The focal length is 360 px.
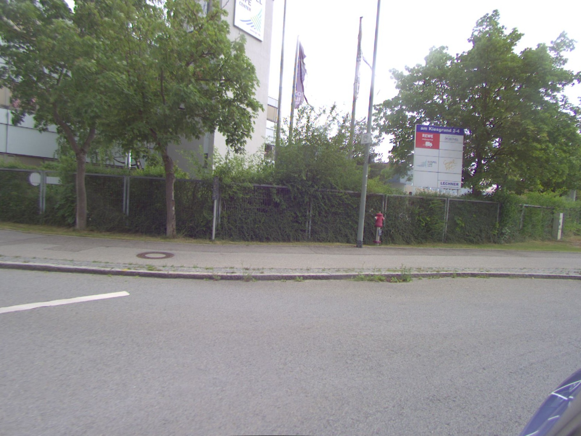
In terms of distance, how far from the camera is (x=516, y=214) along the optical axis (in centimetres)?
1550

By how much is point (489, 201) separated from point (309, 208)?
8.25 meters

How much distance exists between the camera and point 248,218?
1069 centimetres

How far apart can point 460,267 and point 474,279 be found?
1059 millimetres

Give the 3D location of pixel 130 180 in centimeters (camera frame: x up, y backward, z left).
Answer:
(110, -1080, 489)

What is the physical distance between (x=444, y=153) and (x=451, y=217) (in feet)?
8.14

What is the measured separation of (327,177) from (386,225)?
3.05 meters

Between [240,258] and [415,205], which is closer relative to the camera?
[240,258]

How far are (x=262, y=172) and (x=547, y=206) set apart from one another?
53.7 feet

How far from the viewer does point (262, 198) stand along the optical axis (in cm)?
1103

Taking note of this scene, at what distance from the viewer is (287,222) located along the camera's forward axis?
37.0 feet

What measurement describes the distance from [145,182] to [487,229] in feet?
43.2

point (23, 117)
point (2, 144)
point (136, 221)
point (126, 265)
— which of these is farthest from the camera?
point (2, 144)

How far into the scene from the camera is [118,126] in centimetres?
846

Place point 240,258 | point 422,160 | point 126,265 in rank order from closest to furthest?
1. point 126,265
2. point 240,258
3. point 422,160

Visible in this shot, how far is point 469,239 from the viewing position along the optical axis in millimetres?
14598

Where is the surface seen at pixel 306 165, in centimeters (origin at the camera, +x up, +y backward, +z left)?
(156, -1124, -50)

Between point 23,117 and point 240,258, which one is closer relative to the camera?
point 240,258

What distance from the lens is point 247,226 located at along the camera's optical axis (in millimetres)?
10531

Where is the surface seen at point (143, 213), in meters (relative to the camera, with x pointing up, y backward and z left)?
(0.14, -10.79, 4.49)

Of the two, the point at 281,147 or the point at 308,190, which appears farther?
the point at 281,147

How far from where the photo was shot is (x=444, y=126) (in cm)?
1470

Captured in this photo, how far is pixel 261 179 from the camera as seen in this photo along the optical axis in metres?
10.9
